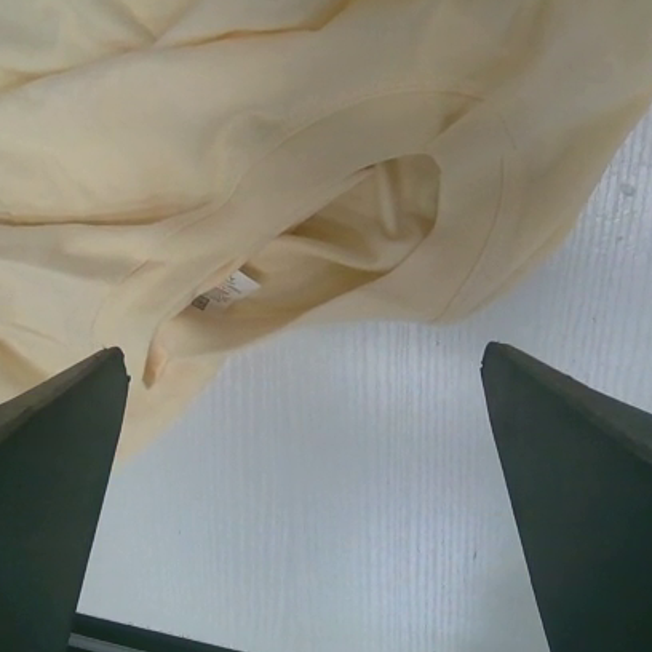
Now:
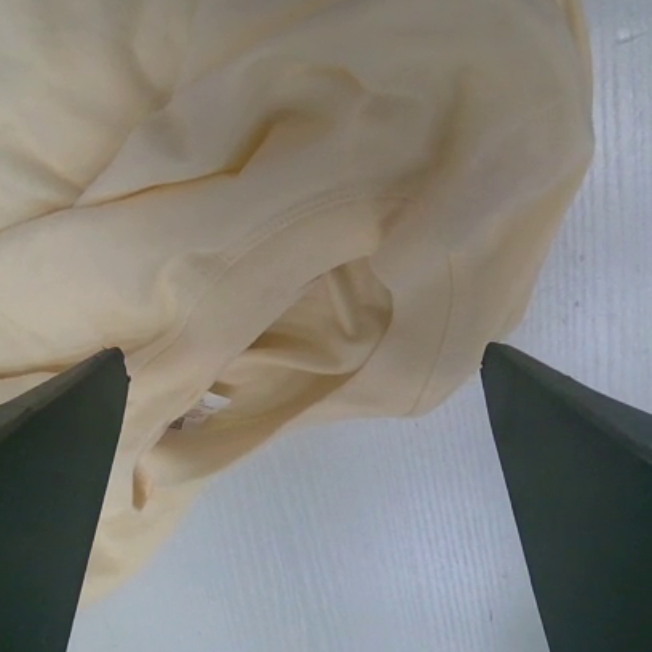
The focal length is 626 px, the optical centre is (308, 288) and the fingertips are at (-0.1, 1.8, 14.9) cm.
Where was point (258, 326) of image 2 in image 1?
[303, 208]
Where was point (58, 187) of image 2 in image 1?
[135, 30]
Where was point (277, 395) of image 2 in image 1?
[304, 290]
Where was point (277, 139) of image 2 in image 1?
[362, 5]
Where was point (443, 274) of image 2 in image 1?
[494, 182]
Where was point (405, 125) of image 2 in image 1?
[490, 14]
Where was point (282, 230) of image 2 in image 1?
[347, 106]
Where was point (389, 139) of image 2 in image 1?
[471, 27]
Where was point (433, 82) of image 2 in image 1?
out of view
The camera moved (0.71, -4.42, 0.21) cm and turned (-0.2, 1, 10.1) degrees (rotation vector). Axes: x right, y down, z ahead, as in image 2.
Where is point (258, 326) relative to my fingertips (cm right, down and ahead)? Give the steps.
Match in image 1: (303, 208)
Lens distortion: small
Corrected for the turn = (303, 208) rotated by (0.2, -1, -10.1) degrees = (278, 209)
Shift in y = 209 - 326 = -117 px
Pixels from centre = 209 - 288 = -79 px
Depth = (focal length * move down - pixels from centre * move ahead) / shift = (626 * (-4.42) - (-79) * 0.21) / (-117) = (-2766.92 - (-16.59)) / (-117) = -2750.33 / (-117) = 23.5 cm
Right of the camera = (x - centre x) * depth / focal length = (258 - 308) * 23.5 / 626 = -1.9 cm
Down from the camera = (y - centre y) * depth / focal length = (326 - 288) * 23.5 / 626 = 1.4 cm
From the fingertips = (right, down, depth) - fingertips = (-1.9, 1.4, 23.5) - (-0.1, 1.8, 14.9) = (-1.8, -0.4, 8.6) cm
Would the fingertips close on that exact spot? no
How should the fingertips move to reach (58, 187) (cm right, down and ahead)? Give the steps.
Match in image 1: (135, 30)
Lens distortion: small
Corrected for the turn = (135, 30) rotated by (0.2, -1, -10.1) degrees = (80, 62)
Shift in y = 62 - 187 = -125 px
Pixels from centre = 62 - 288 = -226 px
Depth = (focal length * move down - pixels from centre * move ahead) / shift = (626 * (-4.42) - (-226) * 0.21) / (-125) = (-2766.92 - (-47.46)) / (-125) = -2719.46 / (-125) = 21.8 cm
Right of the camera = (x - centre x) * depth / focal length = (58 - 308) * 21.8 / 626 = -8.7 cm
Down from the camera = (y - centre y) * depth / focal length = (187 - 288) * 21.8 / 626 = -3.5 cm
From the fingertips = (right, down, depth) - fingertips = (-8.7, -3.5, 21.8) - (-0.1, 1.8, 14.9) = (-8.6, -5.3, 6.9) cm
Would the fingertips close on that exact spot? no
